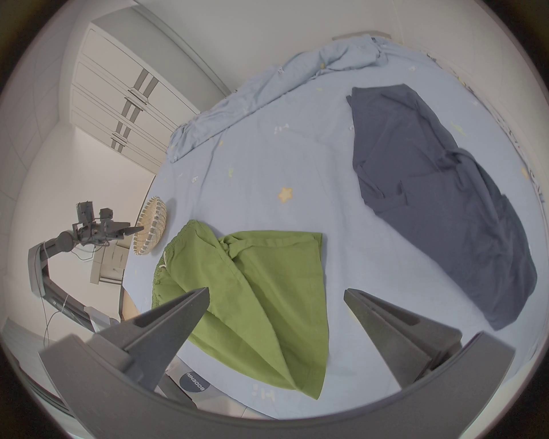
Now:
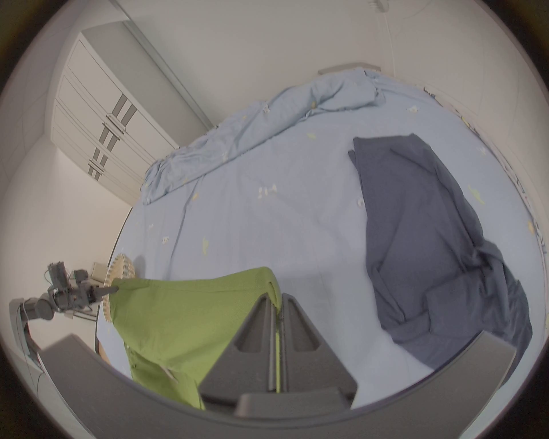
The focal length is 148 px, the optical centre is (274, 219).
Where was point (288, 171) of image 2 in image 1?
[298, 114]
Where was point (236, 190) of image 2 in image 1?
[256, 132]
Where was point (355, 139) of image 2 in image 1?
[353, 88]
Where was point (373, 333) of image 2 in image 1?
[358, 210]
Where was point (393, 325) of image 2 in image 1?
[373, 200]
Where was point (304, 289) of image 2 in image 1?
[305, 182]
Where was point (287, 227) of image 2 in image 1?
[295, 147]
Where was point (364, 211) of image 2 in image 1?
[354, 133]
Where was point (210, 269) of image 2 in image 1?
[234, 185]
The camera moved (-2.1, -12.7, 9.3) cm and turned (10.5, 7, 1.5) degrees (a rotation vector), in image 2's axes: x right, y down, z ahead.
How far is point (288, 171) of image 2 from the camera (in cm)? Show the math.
In image 1: (298, 114)
Lens distortion: too large to triangulate
Depth ≈ 35.5 cm
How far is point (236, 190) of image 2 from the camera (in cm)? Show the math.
In image 1: (256, 132)
Lens distortion: too large to triangulate
Depth ≈ 40.1 cm
